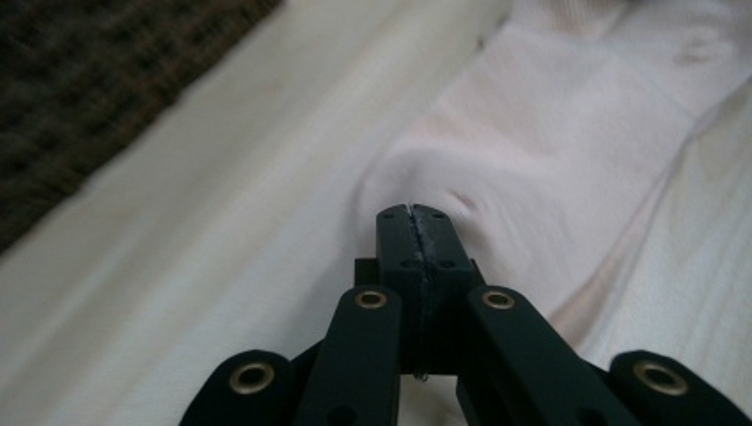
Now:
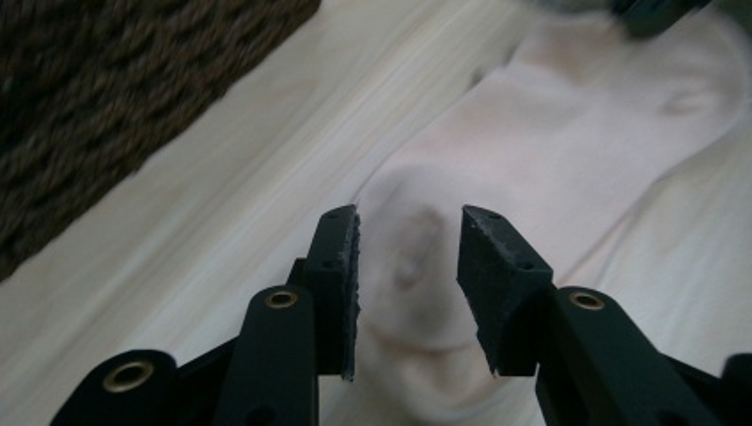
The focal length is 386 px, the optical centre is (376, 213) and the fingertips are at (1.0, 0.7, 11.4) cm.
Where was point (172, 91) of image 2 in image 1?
[113, 100]
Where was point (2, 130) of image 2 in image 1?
out of view
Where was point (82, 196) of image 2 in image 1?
[16, 226]
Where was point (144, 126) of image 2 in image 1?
[82, 143]
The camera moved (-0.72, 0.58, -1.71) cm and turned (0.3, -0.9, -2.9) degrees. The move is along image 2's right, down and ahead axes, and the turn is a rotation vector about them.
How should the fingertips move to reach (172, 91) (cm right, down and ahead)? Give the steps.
Match in image 1: (113, 100)
Lens distortion: small
Without the rotation = (113, 100) rotated by (-0.3, 0.9, 2.9) degrees = (128, 91)
Parallax in x = 128 - 172 = -44 px
Pixels from centre = 128 - 376 = -248 px
Depth = (focal length · move right - pixels from centre · move ahead) / parallax = (386 · (-0.72) - (-248) · (-1.71)) / (-44) = (-277.92 - 424.08) / (-44) = -702 / (-44) = 16.0 cm
Right of the camera = (x - centre x) · depth / focal length = (172 - 376) · 16.0 / 386 = -8.5 cm
Down from the camera = (y - centre y) · depth / focal length = (91 - 213) · 16.0 / 386 = -5.1 cm
Offset = (right, down, depth) - fingertips = (-8.5, -5.1, 16.0) - (1.0, 0.7, 11.4) = (-9.5, -5.8, 4.6) cm
Between the fingers? no
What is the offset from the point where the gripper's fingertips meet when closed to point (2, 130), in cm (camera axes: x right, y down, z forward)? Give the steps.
Match in image 1: out of view, so can't triangulate
Depth ≈ 12.0 cm
Right of the camera = (x - centre x) · depth / focal length = (2 - 376) · 12.0 / 386 = -11.6 cm
Down from the camera = (y - centre y) · depth / focal length = (130 - 213) · 12.0 / 386 = -2.6 cm
Offset = (right, down, depth) - fingertips = (-11.6, -2.6, 12.0) - (1.0, 0.7, 11.4) = (-12.6, -3.3, 0.6) cm
Between the fingers? no
